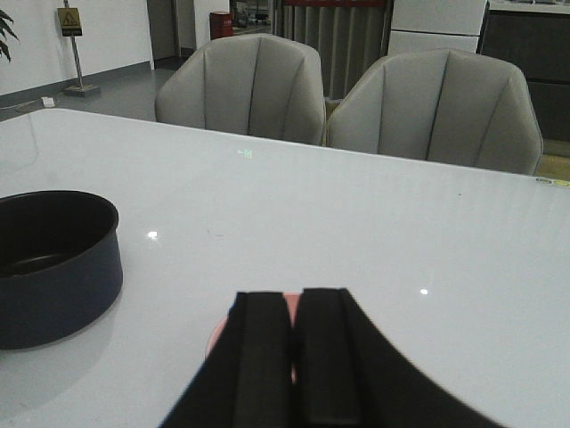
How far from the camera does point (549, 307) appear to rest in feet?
1.572

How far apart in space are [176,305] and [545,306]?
0.398m

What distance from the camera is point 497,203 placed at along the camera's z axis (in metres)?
0.691

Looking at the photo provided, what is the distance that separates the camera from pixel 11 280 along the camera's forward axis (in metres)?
0.352

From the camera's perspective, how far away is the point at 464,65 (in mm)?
1058

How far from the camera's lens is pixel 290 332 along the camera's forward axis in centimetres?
10.3

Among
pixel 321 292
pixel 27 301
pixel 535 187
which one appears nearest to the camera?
pixel 321 292

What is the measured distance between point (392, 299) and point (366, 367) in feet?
1.378

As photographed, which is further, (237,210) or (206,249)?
(237,210)

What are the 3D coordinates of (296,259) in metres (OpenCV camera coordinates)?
(0.010, 0.068, 0.544)

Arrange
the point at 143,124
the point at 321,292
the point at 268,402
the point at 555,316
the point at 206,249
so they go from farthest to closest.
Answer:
1. the point at 143,124
2. the point at 206,249
3. the point at 555,316
4. the point at 321,292
5. the point at 268,402

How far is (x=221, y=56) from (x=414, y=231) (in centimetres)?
84.1

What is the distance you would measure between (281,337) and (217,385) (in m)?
0.020

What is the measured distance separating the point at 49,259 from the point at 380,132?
2.716 feet

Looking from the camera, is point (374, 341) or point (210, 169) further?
point (210, 169)

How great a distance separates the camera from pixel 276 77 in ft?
3.890

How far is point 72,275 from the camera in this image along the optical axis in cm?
38.5

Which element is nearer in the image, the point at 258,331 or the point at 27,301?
the point at 258,331

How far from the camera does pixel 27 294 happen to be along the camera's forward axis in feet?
1.198

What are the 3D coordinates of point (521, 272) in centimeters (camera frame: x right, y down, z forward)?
(28.3, 8.2, 53.4)

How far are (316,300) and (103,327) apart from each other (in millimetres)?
380

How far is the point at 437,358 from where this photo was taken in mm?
409

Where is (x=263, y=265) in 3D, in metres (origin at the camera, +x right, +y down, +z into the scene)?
(-0.031, 0.074, 0.530)
